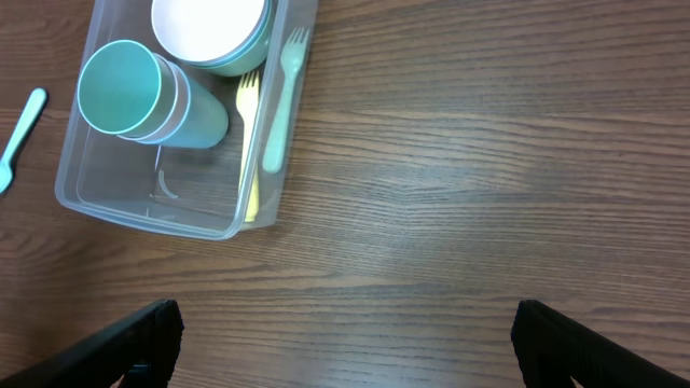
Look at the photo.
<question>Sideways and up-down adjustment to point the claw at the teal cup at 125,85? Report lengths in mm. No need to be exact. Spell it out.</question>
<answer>left by one hundred ninety-three millimetres, up by thirty millimetres</answer>
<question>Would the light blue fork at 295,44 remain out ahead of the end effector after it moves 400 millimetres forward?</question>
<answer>no</answer>
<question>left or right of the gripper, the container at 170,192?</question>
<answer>left</answer>
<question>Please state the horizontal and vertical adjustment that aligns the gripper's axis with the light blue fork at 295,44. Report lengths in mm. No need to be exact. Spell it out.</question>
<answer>left by forty-four millimetres, up by sixty-two millimetres</answer>
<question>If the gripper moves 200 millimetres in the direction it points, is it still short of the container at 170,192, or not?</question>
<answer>yes</answer>
